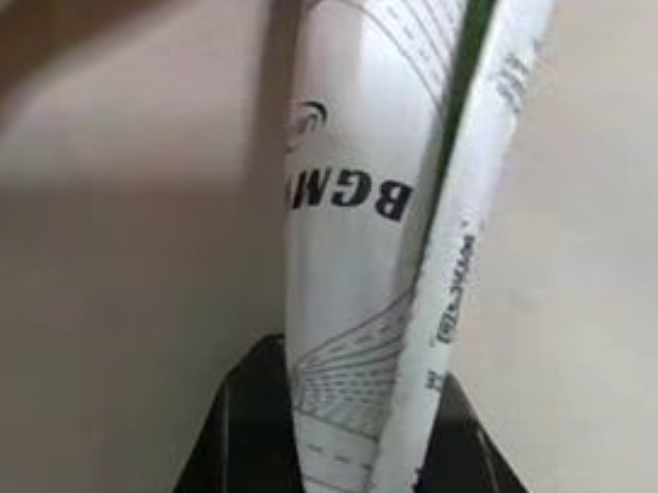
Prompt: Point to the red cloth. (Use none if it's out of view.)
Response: none

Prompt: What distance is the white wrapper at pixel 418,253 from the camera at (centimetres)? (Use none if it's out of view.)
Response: 7.3

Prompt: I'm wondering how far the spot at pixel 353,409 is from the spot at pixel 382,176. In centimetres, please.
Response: 1.7

